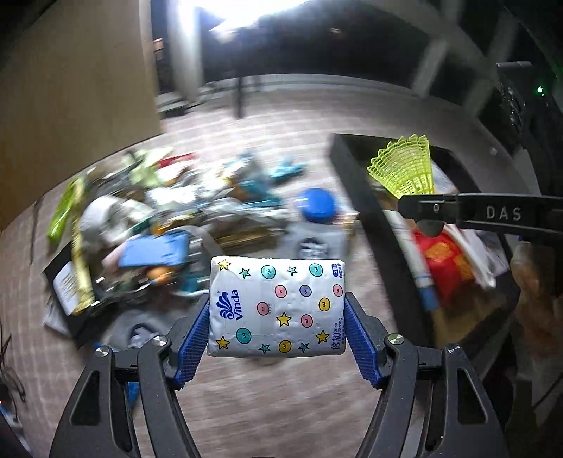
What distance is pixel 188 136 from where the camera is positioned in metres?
0.314

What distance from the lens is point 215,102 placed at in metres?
0.379

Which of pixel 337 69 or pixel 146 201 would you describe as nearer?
pixel 146 201

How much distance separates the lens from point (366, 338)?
75 mm

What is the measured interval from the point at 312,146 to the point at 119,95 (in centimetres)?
34.5

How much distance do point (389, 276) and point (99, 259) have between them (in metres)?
0.340

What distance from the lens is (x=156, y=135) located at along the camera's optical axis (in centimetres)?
31.5

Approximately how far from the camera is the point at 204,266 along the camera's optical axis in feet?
0.616

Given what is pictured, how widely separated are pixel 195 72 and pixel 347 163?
368 millimetres

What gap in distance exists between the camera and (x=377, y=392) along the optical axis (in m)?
0.163

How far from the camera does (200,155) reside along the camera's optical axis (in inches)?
11.49

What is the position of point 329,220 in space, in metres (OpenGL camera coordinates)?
(0.058, 0.020, -0.244)

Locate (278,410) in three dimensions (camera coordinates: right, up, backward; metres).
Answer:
(0.000, -0.157, -0.152)

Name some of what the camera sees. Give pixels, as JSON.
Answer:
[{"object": "hard white lamp", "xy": [246, 13]}]

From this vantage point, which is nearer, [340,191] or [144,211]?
[144,211]

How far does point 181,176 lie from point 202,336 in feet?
0.731

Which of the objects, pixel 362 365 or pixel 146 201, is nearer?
pixel 362 365

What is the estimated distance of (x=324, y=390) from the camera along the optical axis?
0.164 m
